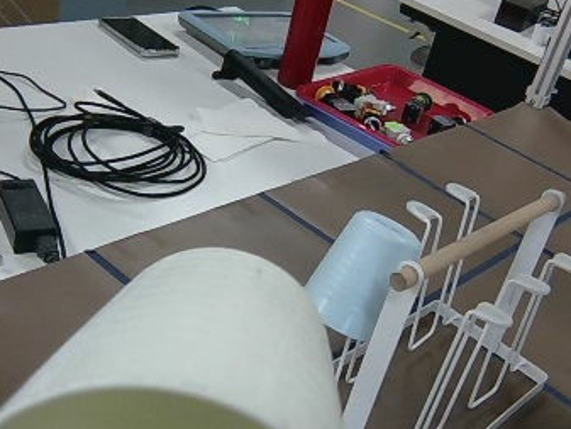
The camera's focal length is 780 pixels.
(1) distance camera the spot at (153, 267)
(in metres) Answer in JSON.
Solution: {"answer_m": 0.186}
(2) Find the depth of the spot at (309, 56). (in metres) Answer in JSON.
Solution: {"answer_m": 1.351}
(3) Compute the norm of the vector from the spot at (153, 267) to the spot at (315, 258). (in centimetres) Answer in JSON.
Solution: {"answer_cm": 64.5}
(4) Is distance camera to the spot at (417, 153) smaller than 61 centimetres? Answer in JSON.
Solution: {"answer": false}
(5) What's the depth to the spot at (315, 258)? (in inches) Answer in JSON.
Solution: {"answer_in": 32.6}
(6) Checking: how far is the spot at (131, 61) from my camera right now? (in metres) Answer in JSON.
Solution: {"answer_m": 1.346}
